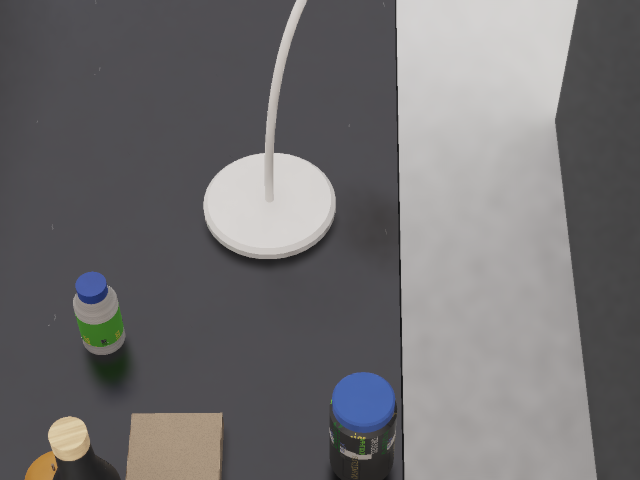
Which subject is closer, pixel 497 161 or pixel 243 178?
pixel 243 178

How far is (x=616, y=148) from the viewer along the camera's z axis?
2.006 metres

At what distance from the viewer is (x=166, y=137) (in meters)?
1.524

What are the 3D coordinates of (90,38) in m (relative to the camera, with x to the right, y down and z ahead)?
(-0.285, -0.250, 1.628)

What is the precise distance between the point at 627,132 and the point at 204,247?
78.4 cm

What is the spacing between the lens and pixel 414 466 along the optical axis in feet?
7.030

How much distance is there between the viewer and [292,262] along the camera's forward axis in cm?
141.1

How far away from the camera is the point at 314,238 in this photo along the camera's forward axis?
4.636 feet

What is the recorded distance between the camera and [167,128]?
60.36 inches

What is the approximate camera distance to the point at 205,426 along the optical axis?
4.136 ft

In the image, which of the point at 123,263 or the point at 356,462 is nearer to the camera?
the point at 356,462

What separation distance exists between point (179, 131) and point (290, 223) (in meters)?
0.203

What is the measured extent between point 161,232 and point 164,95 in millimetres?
209

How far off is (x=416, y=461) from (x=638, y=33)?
0.773 m

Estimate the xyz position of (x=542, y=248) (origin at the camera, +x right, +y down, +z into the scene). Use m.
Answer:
(0.410, 0.016, 2.417)

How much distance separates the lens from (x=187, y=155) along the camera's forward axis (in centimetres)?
150.7
